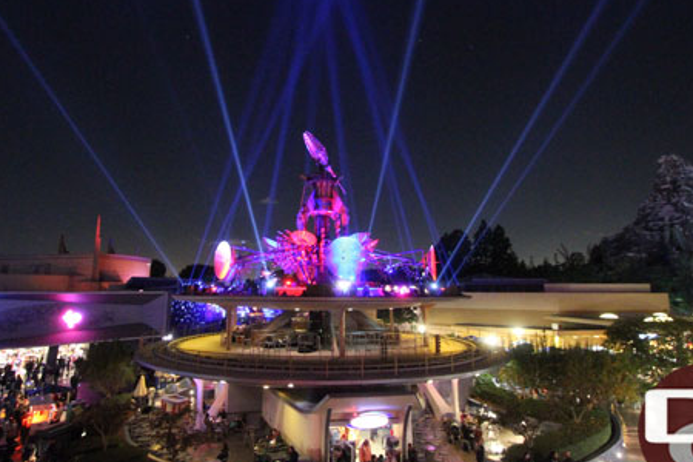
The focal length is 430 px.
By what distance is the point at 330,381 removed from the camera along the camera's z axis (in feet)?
70.2

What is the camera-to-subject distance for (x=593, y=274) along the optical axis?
7862 cm

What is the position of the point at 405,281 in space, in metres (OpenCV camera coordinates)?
(4.12, 3.58, 31.70)

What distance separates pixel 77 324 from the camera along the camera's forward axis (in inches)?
1714

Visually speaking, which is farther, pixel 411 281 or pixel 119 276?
pixel 119 276

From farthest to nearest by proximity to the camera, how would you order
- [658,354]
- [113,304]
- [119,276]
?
1. [119,276]
2. [113,304]
3. [658,354]

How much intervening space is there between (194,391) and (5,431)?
12.5 meters

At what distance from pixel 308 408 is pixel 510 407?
1215 cm

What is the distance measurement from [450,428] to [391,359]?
7.04 meters

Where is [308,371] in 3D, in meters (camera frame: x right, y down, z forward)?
(-1.96, 6.97, 21.75)

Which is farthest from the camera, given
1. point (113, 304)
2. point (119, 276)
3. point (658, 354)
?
point (119, 276)

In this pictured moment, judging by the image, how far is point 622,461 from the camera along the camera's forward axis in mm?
23778

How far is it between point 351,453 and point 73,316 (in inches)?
1396

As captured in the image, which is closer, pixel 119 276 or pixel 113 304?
pixel 113 304

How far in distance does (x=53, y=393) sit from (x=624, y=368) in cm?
3824

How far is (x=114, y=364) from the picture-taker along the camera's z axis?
88.1 ft

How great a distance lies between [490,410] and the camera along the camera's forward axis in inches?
1276

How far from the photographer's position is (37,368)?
3788 centimetres

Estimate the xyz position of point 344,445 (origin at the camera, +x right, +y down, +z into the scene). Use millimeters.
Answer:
(-216, 10551, 21934)

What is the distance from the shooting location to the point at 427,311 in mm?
67485

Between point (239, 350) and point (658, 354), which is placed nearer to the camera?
point (239, 350)

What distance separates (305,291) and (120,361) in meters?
12.9

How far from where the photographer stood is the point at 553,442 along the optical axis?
21.1m
